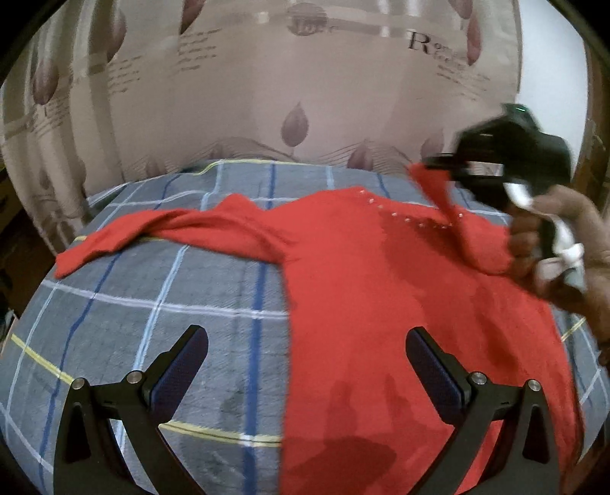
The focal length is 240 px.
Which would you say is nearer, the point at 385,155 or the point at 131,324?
the point at 131,324

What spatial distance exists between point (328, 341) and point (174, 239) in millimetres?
225

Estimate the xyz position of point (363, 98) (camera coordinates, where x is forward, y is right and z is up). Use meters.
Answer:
(0.352, 0.106, 0.294)

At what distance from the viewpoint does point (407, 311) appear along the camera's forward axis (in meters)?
0.20

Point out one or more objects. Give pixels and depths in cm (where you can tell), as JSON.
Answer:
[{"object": "beige curtain", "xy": [267, 75], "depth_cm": 32.1}, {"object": "white wall", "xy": [549, 49]}, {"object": "red knit sweater", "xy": [342, 266], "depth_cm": 23.6}, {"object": "plaid bedsheet", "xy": [153, 289], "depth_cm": 21.0}]

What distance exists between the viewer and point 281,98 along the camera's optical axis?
0.36 meters

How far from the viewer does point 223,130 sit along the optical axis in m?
0.39

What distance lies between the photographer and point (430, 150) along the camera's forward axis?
405mm

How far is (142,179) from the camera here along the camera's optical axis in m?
0.43

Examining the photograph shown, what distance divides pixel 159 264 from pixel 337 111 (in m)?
0.39

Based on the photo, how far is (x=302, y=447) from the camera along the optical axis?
115mm

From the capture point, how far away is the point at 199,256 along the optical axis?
254mm

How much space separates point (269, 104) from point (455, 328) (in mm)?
449

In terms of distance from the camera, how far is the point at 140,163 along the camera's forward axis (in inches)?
15.80

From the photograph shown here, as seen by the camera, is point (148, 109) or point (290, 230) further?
point (148, 109)

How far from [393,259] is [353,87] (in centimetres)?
32.3

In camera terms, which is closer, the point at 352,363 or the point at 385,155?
the point at 352,363

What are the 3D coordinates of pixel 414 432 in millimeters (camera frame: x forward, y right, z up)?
(119, 78, -126)
